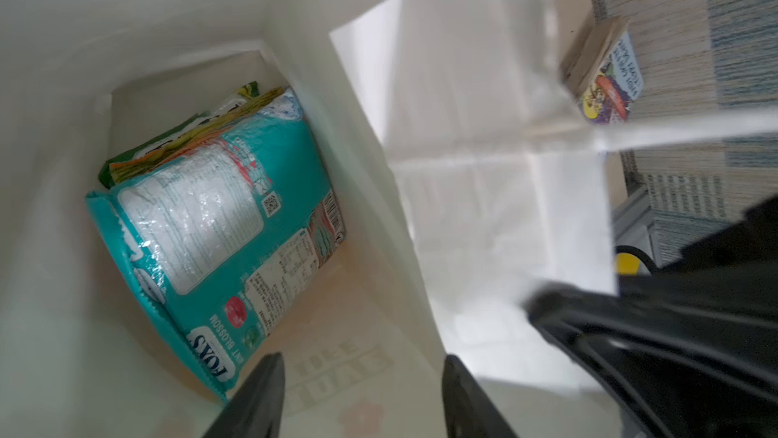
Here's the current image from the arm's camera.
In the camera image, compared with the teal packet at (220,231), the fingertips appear lower.
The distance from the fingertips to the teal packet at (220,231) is 5 in.
